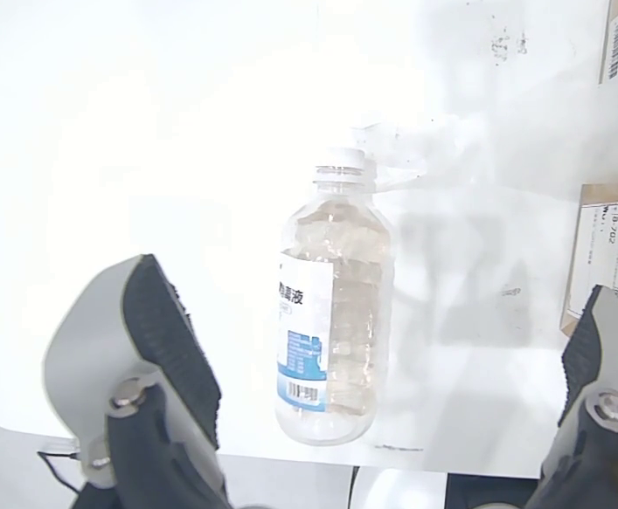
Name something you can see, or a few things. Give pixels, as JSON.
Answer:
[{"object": "clear plastic bottle", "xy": [331, 311]}]

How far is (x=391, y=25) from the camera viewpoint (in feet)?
0.898

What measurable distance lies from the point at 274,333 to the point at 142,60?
0.212 meters

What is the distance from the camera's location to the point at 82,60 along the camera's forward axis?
0.315 m

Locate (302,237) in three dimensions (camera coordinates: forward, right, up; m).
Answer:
(0.249, -0.003, 0.010)

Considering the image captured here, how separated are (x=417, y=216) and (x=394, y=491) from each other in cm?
51.6

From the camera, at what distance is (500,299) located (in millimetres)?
283

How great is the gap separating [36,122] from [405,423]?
1.142 ft

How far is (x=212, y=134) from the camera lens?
0.305 m

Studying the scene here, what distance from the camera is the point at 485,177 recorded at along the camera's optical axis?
10.81 inches

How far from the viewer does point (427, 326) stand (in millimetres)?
295

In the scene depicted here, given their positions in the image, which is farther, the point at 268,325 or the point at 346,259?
the point at 268,325

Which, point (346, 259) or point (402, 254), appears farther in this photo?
point (402, 254)

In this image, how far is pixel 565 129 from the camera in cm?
26.0

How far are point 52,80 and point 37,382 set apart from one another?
0.754ft

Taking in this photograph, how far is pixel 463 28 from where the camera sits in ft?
0.870

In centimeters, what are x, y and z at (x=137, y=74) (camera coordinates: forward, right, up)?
(30.9, -11.7, 12.4)
